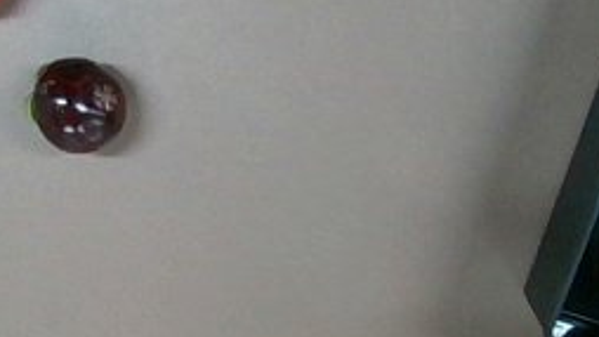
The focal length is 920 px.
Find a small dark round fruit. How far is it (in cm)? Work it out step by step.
Location: (79, 107)
Opposite edges: (31, 104), (126, 104)
Apparent span = 126 - 31 = 95 px
True span ≈ 5.9 cm
Depth = focal length * true span / apparent span = 920 * 5.9 / 95 = 57.1 cm
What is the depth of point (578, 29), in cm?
59.7
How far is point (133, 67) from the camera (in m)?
0.614
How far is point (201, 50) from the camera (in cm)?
61.0
